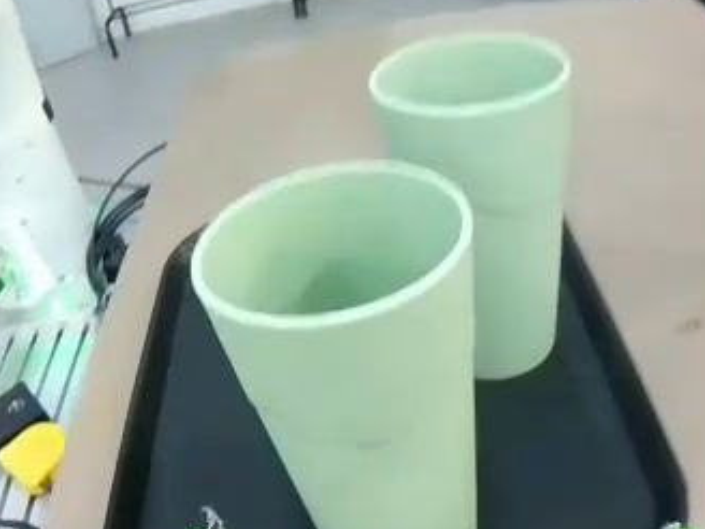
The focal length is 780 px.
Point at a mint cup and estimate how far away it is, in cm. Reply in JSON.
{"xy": [332, 278], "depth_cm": 27.8}
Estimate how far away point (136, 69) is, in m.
3.395
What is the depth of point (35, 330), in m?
0.714
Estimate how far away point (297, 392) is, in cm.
21.7
